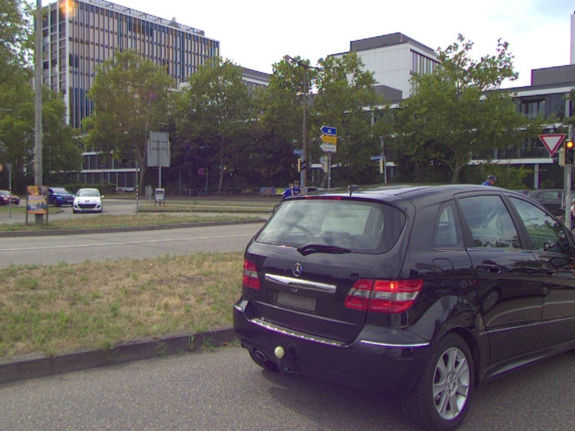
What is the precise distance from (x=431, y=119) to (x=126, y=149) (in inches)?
1492

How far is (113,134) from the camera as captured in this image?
61703 mm

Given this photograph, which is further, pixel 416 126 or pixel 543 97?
pixel 543 97

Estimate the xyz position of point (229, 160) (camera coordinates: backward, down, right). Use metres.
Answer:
(-55.68, -5.57, -6.12)

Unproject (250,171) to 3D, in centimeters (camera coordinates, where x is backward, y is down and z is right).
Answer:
(-5492, -440, -397)

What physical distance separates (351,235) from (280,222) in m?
1.18

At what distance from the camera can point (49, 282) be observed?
6209 millimetres

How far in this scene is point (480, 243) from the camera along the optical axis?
4.18 m

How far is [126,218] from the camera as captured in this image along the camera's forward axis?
751 inches

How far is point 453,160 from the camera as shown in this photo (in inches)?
1769

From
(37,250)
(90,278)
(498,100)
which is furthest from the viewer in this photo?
(498,100)

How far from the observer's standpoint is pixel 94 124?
60.2 meters

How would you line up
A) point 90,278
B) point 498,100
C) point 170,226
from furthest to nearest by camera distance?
1. point 498,100
2. point 170,226
3. point 90,278

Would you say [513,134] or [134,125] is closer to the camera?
[513,134]

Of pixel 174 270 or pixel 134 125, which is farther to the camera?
pixel 134 125

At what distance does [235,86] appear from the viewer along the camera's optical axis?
178ft

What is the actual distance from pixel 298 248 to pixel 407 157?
44.8 metres

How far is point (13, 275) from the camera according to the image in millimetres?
6373

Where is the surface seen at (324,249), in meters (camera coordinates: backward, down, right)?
(-3.73, 0.22, 0.25)

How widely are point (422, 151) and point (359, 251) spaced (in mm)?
43785

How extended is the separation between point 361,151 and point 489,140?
421 inches

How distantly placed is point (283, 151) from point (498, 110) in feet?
64.3

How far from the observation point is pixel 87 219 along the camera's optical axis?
726 inches
